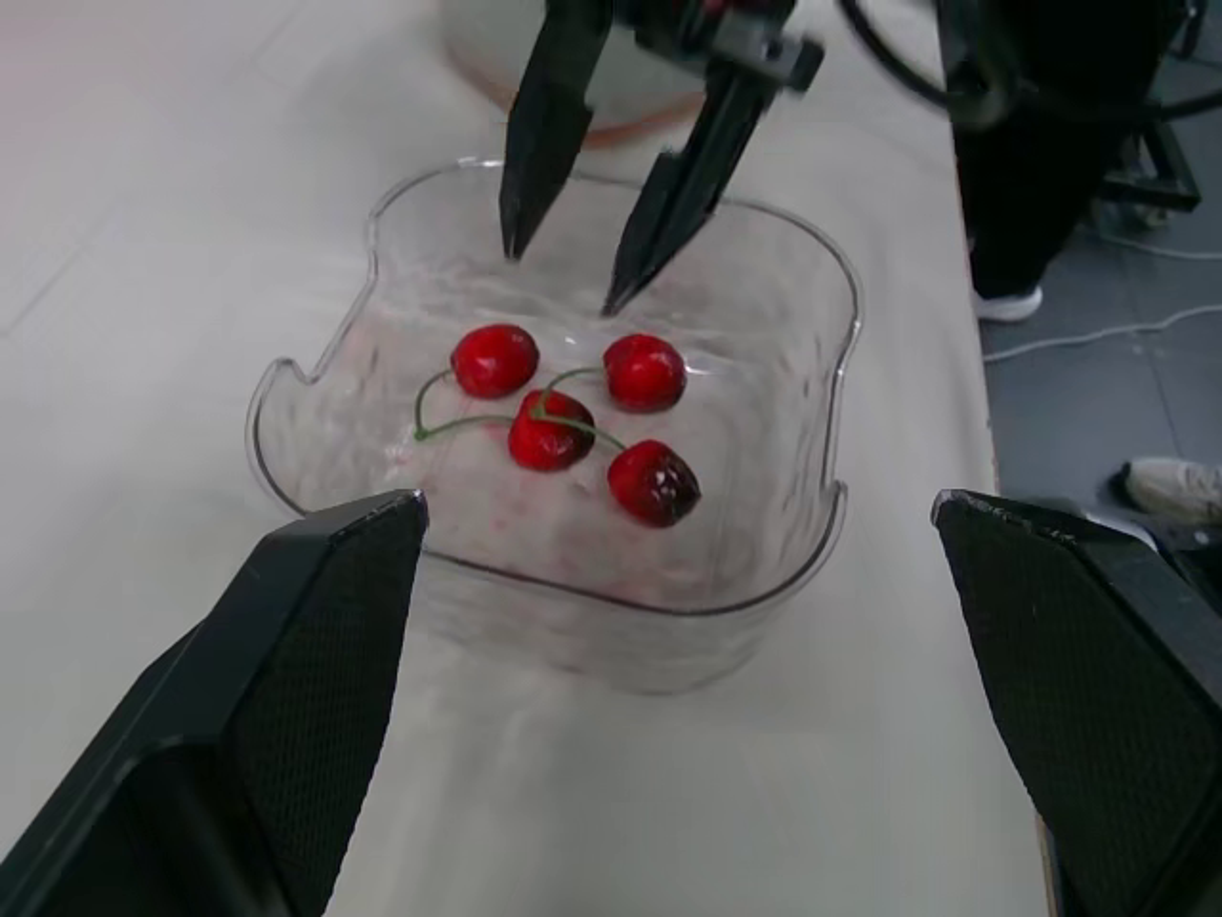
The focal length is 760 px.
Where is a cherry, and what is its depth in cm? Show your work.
Pixel: (493, 362)
Endpoints: (456, 379), (533, 341)
Apparent size = √((533 - 456)² + (379 - 341)²) = 86 px
True size ≈ 3.2 cm
Depth = focal length · true size / apparent size = 760 · 3.2 / 86 = 28.3 cm
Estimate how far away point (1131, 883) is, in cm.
6.5
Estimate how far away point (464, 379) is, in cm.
28.4
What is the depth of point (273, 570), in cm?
7.0
